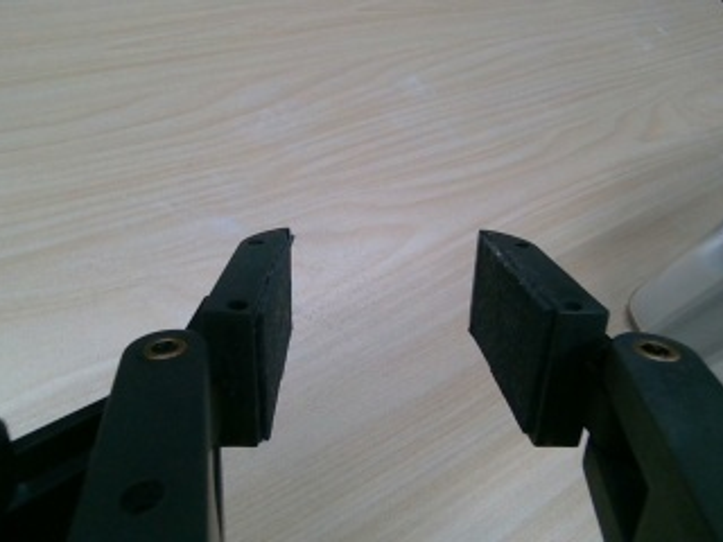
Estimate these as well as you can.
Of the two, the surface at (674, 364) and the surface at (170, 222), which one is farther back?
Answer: The surface at (170, 222).
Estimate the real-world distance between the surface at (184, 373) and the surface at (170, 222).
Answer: 170 mm.
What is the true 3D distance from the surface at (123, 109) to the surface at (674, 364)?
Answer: 271 mm.
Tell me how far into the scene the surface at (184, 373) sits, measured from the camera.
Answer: 68 mm.
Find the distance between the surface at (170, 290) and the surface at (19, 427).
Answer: 71 mm.
